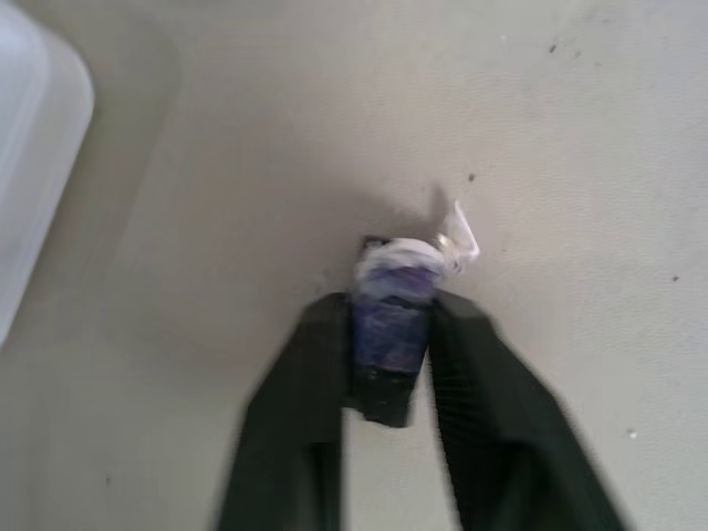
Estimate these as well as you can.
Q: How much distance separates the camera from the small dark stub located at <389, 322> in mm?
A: 88
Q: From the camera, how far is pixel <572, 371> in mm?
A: 101
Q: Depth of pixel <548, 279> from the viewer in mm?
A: 100
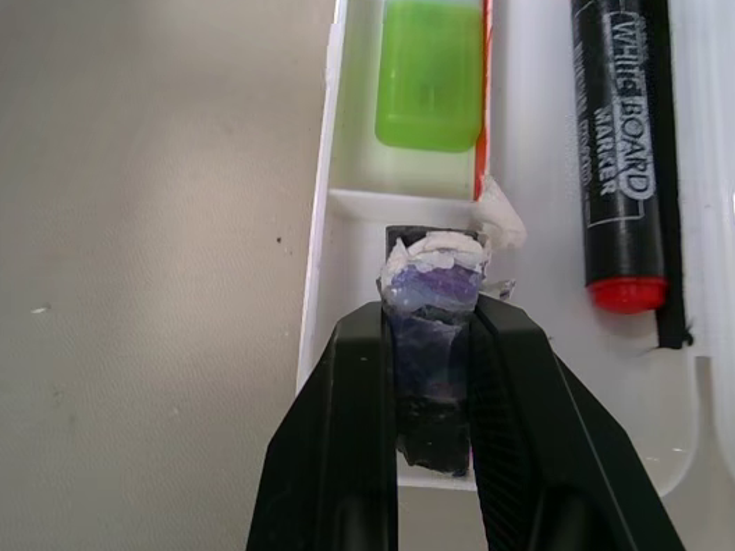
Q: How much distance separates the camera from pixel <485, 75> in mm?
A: 143
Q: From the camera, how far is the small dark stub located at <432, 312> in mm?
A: 87
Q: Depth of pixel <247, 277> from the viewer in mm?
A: 138
